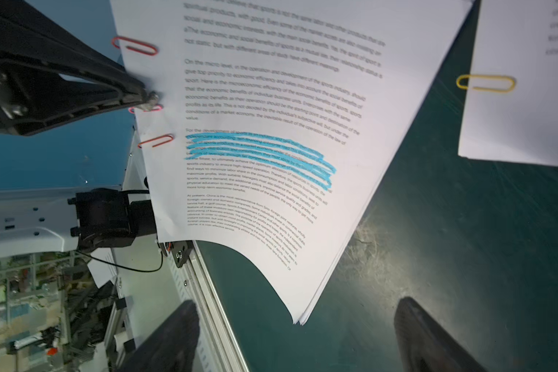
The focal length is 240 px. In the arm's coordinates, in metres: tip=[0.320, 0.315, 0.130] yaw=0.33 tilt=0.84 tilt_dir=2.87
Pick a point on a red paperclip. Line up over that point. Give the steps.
Red paperclip: pixel (149, 53)
Going straight down, the gripper lands at: (406, 243)
Offset right in the image ≈ -0.103 m
Offset up in the image ≈ 0.118 m
Image right, in the arm's axes = (cos(yaw), sin(yaw)) = (cos(0.33), sin(0.33)) = (0.946, 0.324)
Image up, in the arm's axes = (-sin(yaw), cos(yaw)) = (-0.324, 0.946)
Move = offset right * image right + offset up * image up = -0.103 * (0.946, 0.324) + 0.118 * (-0.324, 0.946) = (-0.136, 0.078) m
New position = tip + move = (0.320, 0.315) + (-0.136, 0.078) = (0.184, 0.393) m
Length of the move = sqrt((-0.136)^2 + 0.078^2) = 0.157 m
Lined up to begin with (within 0.02 m)? 0.157 >= 0.02, so no
